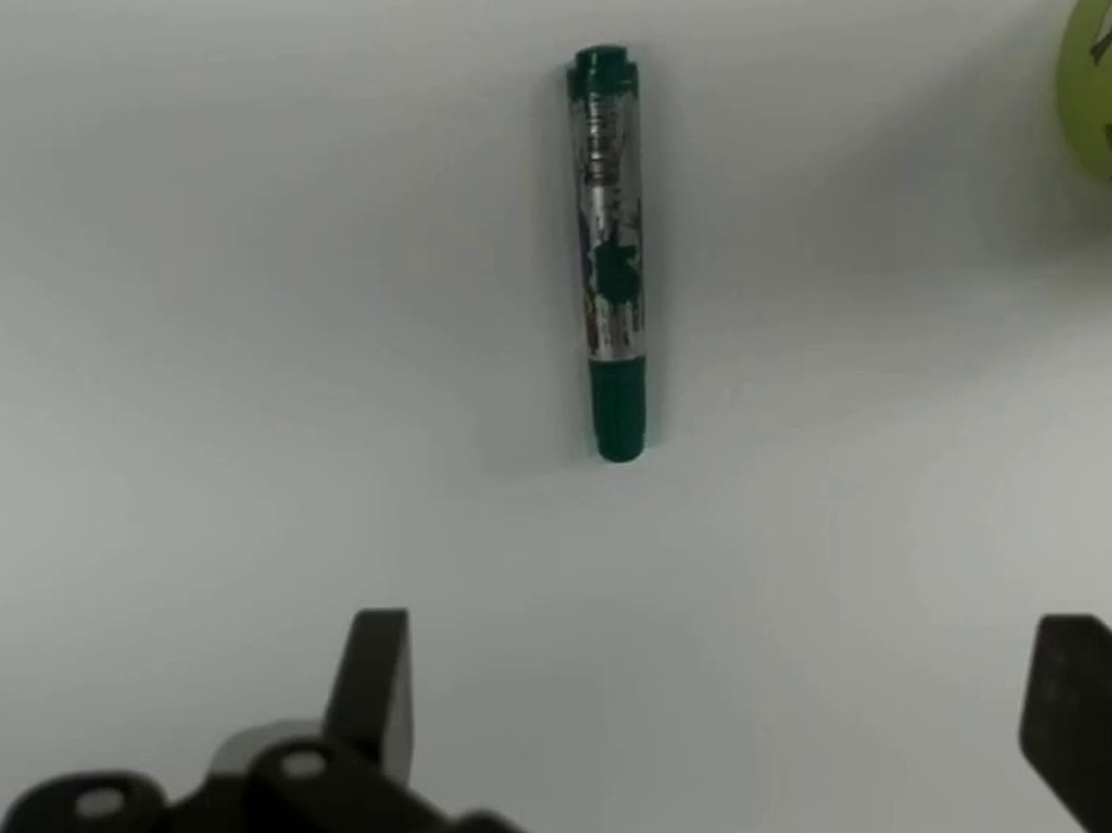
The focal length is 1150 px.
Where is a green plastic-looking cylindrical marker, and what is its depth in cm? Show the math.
Location: (604, 69)
Edge pixels: (601, 46), (613, 460)
Size in the image = √((613 − 601)² + (460 − 46)²) = 414 px
Actual size ≈ 11.9 cm
Distance from the camera = focal length × actual size / size in the image = 1150 × 11.9 / 414 = 33.1 cm
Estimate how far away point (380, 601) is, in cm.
38.8
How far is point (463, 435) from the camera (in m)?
0.366
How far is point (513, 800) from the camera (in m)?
0.420
